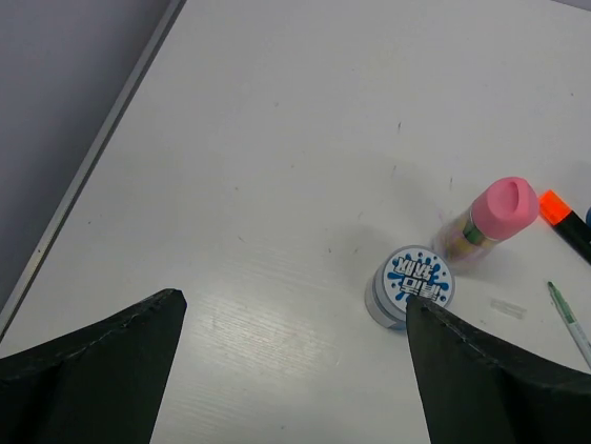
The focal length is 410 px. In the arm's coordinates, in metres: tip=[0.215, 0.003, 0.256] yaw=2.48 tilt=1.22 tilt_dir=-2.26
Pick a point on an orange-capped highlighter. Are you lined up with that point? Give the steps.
Orange-capped highlighter: pixel (572, 228)
Spot straight below the gripper: (282, 362)
Gap right in the picture: about 0.297 m
Gap up in the picture: about 0.136 m
Picture right, in the arm's axes = (cos(yaw), sin(yaw)) = (cos(2.48), sin(2.48)) = (-0.789, 0.614)
Picture up, in the arm's axes = (-sin(yaw), cos(yaw)) = (-0.614, -0.789)
Move = gap right * picture right + gap up * picture up = 0.297 * (-0.789, 0.614) + 0.136 * (-0.614, -0.789) = (-0.318, 0.075) m
New position = tip + move = (0.215, 0.003) + (-0.318, 0.075) = (-0.103, 0.078) m
Distance to move = sqrt((-0.318)^2 + 0.075^2) = 0.327 m
Lined up (within 0.02 m)? 0.327 >= 0.02, so no
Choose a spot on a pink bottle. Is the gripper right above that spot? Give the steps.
Pink bottle: pixel (506, 207)
Spot straight below the gripper: (282, 362)
Gap right in the picture: about 0.161 m
Gap up in the picture: about 0.103 m
Picture right, in the arm's axes = (cos(yaw), sin(yaw)) = (cos(2.48), sin(2.48)) = (-0.789, 0.614)
Picture up, in the arm's axes = (-sin(yaw), cos(yaw)) = (-0.614, -0.789)
Move = gap right * picture right + gap up * picture up = 0.161 * (-0.789, 0.614) + 0.103 * (-0.614, -0.789) = (-0.190, 0.018) m
New position = tip + move = (0.215, 0.003) + (-0.190, 0.018) = (0.025, 0.021) m
Distance to move = sqrt((-0.190)^2 + 0.018^2) = 0.191 m
Lined up (within 0.02 m)? 0.191 >= 0.02, so no
